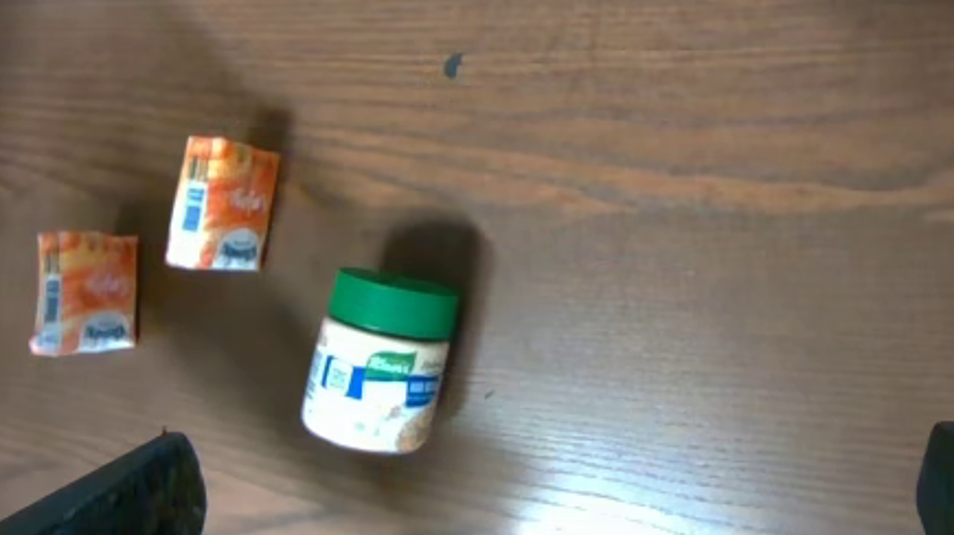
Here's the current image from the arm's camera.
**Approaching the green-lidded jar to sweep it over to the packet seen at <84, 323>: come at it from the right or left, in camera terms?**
right

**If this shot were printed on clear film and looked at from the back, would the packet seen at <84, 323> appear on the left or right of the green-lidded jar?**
right

